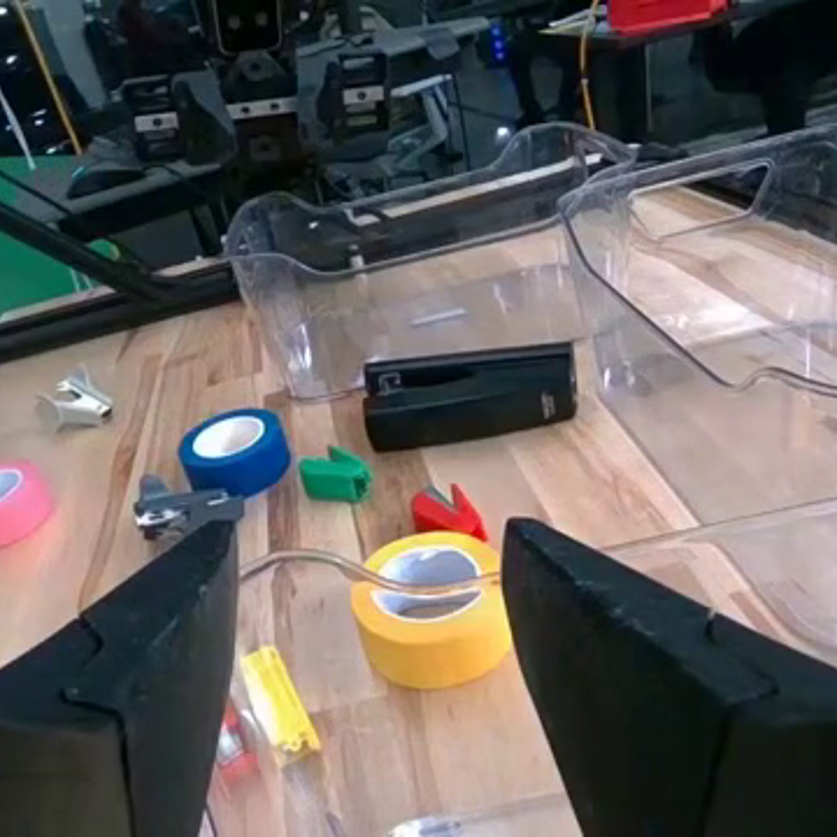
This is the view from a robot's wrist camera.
Where would you grab the blue roll, its left or right side, to pull it out toward the nearest side edge of the image?
Left.

If something struck the blue roll on its left as seen in the photo, would the blue roll move toward the edge or the middle of the frame?
The middle.

